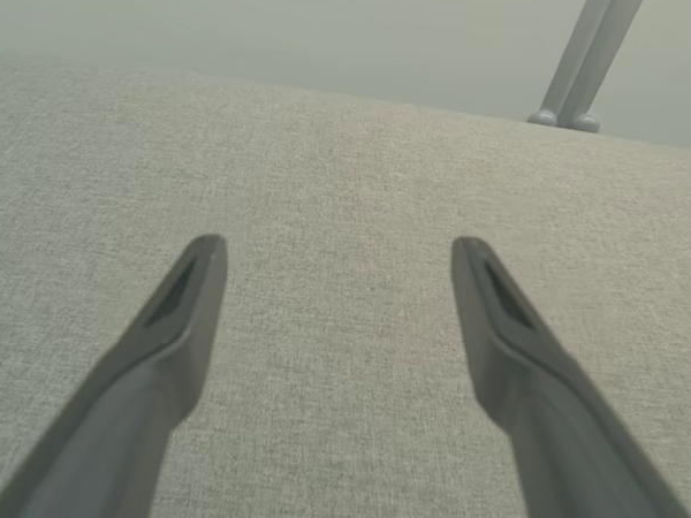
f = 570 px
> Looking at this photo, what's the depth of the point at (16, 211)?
26.0 cm
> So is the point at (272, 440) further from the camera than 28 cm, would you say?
no
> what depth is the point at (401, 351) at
23.9 cm
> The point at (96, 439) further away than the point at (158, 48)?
no
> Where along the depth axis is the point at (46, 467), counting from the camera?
6.5 cm
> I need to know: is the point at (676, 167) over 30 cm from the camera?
yes
